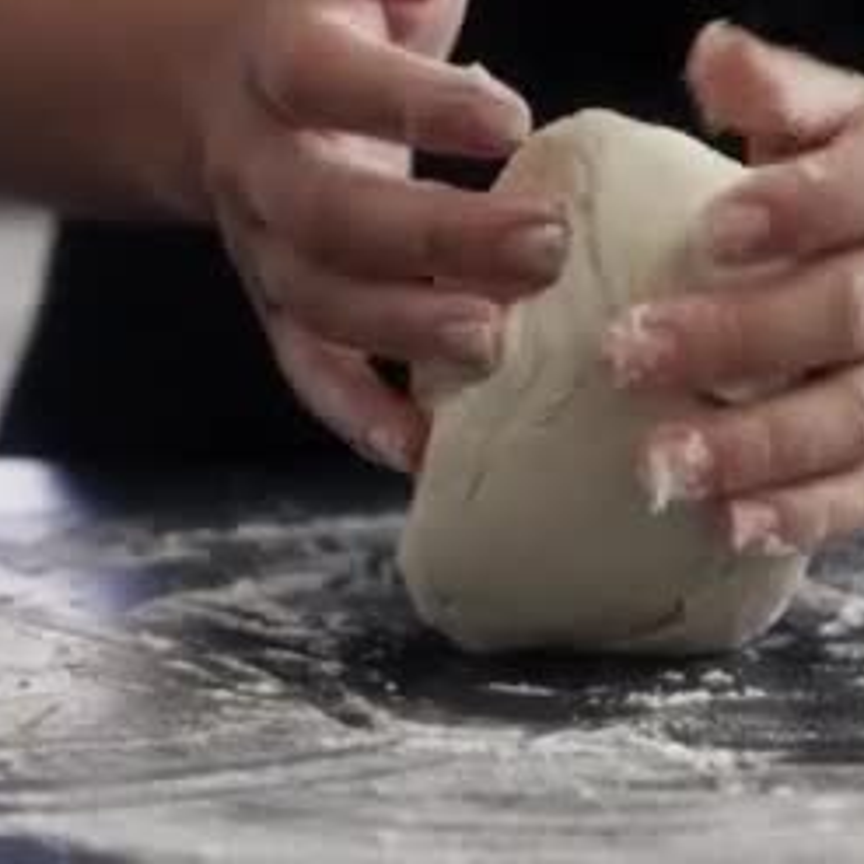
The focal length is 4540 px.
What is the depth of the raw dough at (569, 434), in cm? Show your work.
Endpoints: (599, 111), (599, 653)
True size ≈ 12.8 cm
Size in pixels = 653 - 111 = 542 px
Distance = focal length · true size / size in pixels = 4540 · 12.8 / 542 = 107.2 cm
